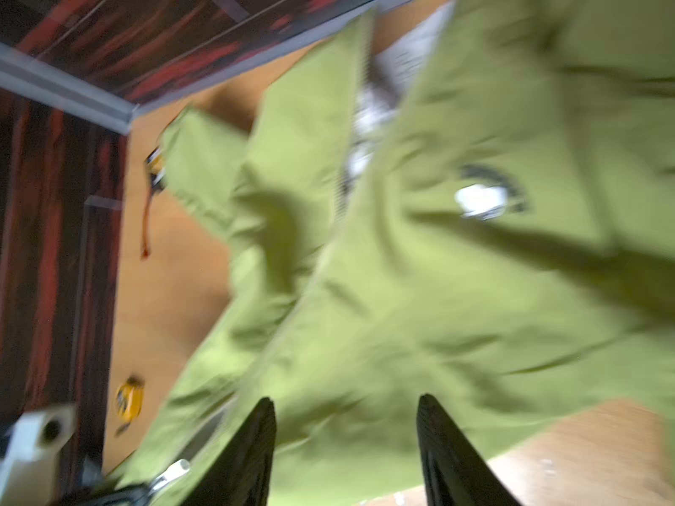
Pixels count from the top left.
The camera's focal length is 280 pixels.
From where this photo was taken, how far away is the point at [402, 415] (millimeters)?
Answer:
238 mm.
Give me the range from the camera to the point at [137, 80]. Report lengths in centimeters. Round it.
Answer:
55 cm.
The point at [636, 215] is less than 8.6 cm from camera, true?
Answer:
No.
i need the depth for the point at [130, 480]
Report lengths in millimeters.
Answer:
247 mm.
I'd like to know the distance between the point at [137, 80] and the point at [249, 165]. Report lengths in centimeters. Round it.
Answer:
42 cm.
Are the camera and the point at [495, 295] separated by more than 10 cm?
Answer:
Yes.
